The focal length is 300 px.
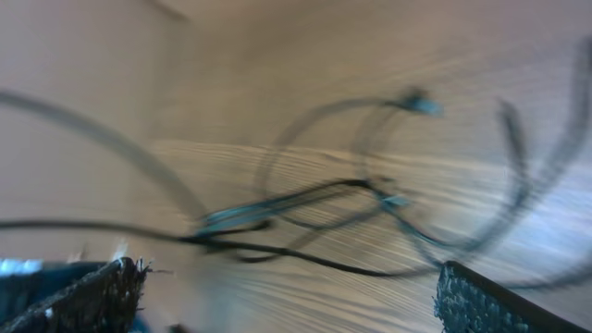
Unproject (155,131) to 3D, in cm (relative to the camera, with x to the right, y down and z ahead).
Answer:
(-40.7, -9.7, 88.5)

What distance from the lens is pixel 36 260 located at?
75.1 cm

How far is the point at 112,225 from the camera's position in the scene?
0.86m

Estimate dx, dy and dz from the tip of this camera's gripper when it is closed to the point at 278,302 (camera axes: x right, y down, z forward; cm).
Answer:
(-2.0, 15.8, 32.3)

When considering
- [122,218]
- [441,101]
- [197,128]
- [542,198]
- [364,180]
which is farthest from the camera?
[122,218]

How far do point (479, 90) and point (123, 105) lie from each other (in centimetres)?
87.7

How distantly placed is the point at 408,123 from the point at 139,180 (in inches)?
32.28

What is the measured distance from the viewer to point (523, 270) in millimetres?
243

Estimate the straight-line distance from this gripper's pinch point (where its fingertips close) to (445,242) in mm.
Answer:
245

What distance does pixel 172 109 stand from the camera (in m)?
0.83

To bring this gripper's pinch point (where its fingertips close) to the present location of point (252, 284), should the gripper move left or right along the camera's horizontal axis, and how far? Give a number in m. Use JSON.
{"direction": "left", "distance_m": 0.064}

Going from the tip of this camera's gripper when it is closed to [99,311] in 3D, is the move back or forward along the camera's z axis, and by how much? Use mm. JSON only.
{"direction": "back", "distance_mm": 21}

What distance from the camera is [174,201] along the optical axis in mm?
710

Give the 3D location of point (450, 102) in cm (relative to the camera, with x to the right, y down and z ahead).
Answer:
(16.3, -6.5, 31.1)

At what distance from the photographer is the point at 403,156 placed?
0.34m

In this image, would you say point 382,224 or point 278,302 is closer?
point 382,224

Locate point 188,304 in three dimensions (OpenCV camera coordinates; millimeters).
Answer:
(-203, 270, 576)

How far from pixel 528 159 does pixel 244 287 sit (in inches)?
15.97

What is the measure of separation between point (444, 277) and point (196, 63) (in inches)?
31.87

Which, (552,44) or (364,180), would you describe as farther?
(364,180)

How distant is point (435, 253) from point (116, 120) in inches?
34.29

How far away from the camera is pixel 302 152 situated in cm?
44.5

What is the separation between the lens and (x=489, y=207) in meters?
0.27

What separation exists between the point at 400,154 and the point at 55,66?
853mm

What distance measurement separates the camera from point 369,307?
32.6 centimetres

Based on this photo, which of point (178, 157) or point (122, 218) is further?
point (122, 218)

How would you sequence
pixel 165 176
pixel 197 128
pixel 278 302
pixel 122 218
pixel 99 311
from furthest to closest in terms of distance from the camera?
pixel 122 218
pixel 165 176
pixel 197 128
pixel 278 302
pixel 99 311
